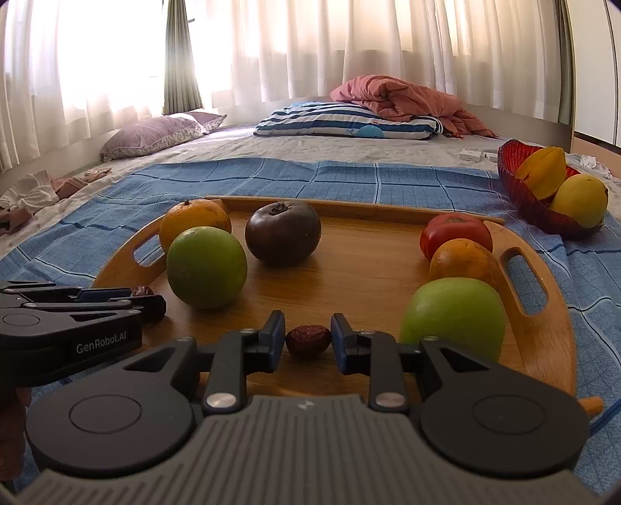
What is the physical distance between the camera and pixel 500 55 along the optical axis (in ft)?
3.384

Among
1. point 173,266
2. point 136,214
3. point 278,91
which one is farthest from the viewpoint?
point 278,91

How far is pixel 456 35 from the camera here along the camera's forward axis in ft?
3.511

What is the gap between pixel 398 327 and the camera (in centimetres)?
18.2

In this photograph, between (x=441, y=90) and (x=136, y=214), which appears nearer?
(x=136, y=214)

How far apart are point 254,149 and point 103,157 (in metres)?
0.901

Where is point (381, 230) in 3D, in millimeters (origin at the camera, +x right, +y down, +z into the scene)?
(79, -17, 299)

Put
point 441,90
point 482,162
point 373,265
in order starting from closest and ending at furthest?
point 373,265 < point 482,162 < point 441,90

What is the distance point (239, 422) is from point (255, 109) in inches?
67.81

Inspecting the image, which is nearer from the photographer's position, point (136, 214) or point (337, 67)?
point (136, 214)

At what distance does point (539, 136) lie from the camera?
46.47 inches

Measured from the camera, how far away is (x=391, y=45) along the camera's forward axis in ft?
3.941

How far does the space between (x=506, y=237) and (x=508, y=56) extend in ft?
5.181

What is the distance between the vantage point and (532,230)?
0.974 feet

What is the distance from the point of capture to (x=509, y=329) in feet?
0.539

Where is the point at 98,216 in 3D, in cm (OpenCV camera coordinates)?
(-35.2, -5.1, 39.3)

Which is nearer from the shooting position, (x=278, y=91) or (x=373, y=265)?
(x=373, y=265)

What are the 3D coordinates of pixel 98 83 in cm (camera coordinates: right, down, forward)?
(-98.7, -77.3, 93.2)

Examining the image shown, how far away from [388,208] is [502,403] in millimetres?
282

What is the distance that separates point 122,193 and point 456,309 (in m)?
0.570

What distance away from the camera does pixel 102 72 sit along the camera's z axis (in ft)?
3.086

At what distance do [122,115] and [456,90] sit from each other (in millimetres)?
1720

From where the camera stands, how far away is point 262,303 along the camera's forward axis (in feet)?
0.689
